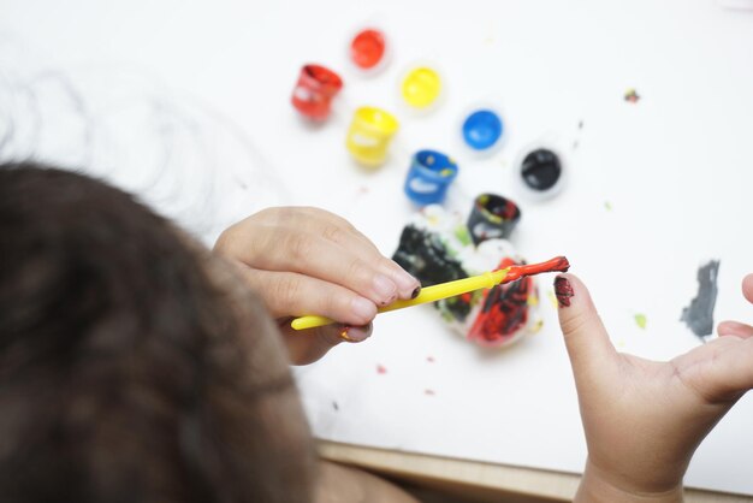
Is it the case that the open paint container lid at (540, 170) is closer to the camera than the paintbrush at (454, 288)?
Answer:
no
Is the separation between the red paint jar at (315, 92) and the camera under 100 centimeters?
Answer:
yes
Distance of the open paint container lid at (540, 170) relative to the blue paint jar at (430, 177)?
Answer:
6.1 centimeters
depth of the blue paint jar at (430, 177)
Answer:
52.7 centimeters
